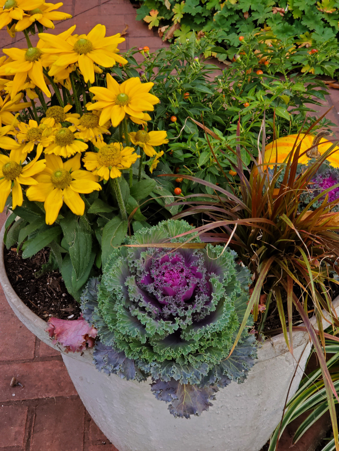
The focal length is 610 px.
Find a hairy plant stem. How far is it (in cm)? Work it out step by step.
Pixel: (127, 144)
Edge pixels: (125, 116), (130, 187)
Size in the image = √((130 - 125)² + (187 - 116)²) = 71 px
True size ≈ 11.1 cm
Distance = focal length × true size / size in the image = 610 × 11.1 / 71 = 95.4 cm
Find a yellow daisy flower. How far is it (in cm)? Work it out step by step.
Pixel: (85, 51)
Edge pixels: (43, 49), (126, 61)
Size in the image = √((126 - 43)² + (61 - 49)²) = 84 px
True size ≈ 12.3 cm
Distance = focal length × true size / size in the image = 610 × 12.3 / 84 = 89.3 cm
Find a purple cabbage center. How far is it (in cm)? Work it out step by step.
Pixel: (176, 286)
Edge pixels: (144, 272), (210, 301)
Size in the image = √((210 - 144)² + (301 - 272)²) = 72 px
True size ≈ 11.0 cm
Distance = focal length × true size / size in the image = 610 × 11.0 / 72 = 93.2 cm
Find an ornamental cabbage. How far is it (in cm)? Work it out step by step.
Pixel: (171, 316)
Edge pixels: (137, 232), (208, 408)
Size in the image = √((208 - 137)² + (408 - 232)²) = 190 px
True size ≈ 29.2 cm
Distance = focal length × true size / size in the image = 610 × 29.2 / 190 = 93.7 cm
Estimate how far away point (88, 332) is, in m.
0.996
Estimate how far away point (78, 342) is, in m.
0.990
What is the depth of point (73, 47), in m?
0.898
